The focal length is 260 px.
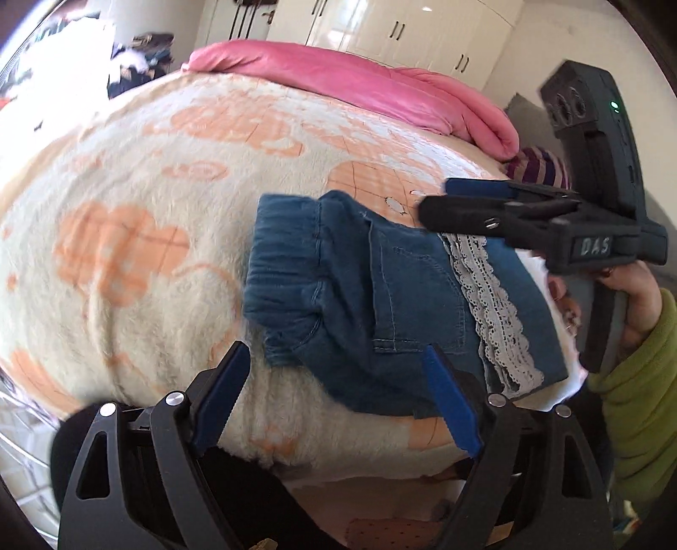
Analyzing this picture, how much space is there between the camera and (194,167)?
23.5 centimetres

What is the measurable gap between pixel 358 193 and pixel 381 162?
142 millimetres

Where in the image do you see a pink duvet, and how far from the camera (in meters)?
[381,88], 0.720 meters

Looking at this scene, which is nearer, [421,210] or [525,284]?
[421,210]

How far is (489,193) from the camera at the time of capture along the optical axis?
17.1cm

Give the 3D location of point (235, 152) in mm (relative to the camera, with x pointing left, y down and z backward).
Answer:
(126, -157, -277)

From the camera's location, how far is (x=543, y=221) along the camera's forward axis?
80 millimetres

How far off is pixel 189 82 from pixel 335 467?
0.869 m

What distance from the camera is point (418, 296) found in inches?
7.63

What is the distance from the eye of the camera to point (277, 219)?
14.2cm

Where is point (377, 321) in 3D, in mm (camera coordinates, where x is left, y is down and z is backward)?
(-22, 24, -140)

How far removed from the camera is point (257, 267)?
125 millimetres

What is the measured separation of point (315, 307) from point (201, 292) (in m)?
0.080

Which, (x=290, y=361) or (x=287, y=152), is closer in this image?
(x=290, y=361)

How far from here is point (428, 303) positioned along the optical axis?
19.4 centimetres

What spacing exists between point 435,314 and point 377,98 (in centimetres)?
84.6

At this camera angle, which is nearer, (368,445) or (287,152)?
(368,445)

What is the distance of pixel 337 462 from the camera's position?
5.41 inches

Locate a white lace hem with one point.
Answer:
[495,308]
